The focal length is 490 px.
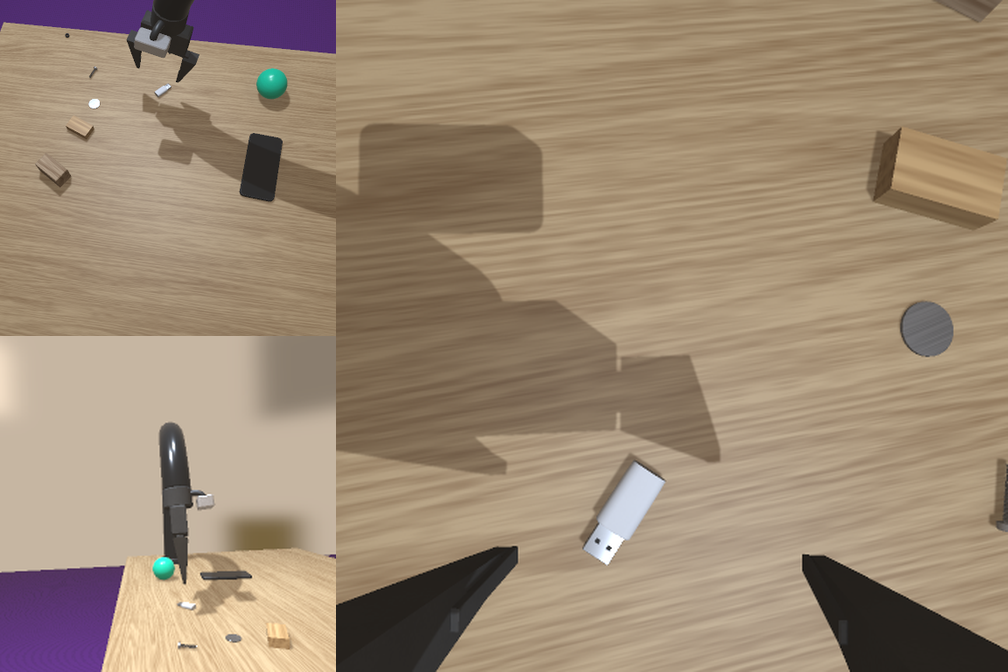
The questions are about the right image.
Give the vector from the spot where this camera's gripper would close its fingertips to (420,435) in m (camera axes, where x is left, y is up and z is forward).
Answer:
(0.096, 0.026, 0.053)

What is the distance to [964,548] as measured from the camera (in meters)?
0.219

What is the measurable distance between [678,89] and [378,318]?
0.163 meters

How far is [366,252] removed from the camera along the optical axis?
0.205 meters

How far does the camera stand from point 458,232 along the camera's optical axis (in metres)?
0.209

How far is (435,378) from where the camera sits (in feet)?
0.663

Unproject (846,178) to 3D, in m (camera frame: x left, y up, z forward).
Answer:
(-0.083, 0.074, 0.232)

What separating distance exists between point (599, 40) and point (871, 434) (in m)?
0.217

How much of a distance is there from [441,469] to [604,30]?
204mm

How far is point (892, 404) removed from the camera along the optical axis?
8.75 inches

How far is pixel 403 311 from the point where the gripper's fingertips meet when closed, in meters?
0.142

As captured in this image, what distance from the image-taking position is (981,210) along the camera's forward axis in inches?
8.66

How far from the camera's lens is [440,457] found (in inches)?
7.84

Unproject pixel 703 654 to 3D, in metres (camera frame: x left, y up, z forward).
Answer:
(-0.013, -0.130, 0.202)

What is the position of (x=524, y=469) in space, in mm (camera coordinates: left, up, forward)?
(60, -54, 202)

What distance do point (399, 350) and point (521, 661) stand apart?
13.2 centimetres

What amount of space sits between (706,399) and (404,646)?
0.455ft

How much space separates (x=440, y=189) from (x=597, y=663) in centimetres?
20.4

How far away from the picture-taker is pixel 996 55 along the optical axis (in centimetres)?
24.8

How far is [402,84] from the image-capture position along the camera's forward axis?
8.41 inches
